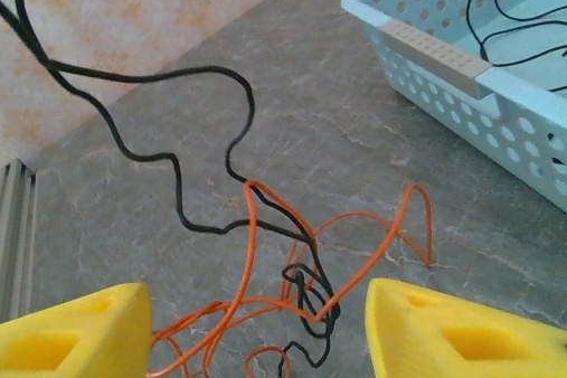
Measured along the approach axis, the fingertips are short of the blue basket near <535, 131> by 9.9 centimeters.
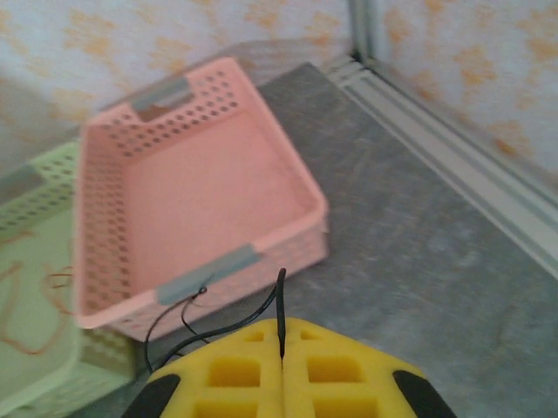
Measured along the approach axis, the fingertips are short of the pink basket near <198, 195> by 30.7 centimeters.
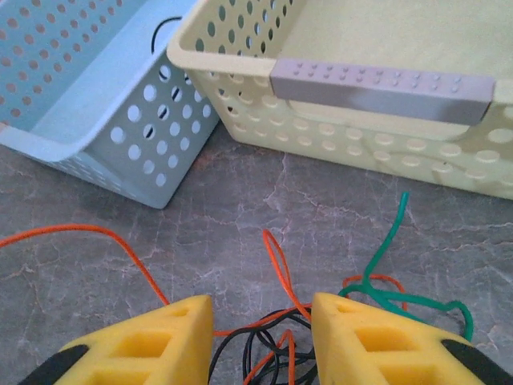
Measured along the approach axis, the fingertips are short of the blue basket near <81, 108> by 23.2 centimeters.
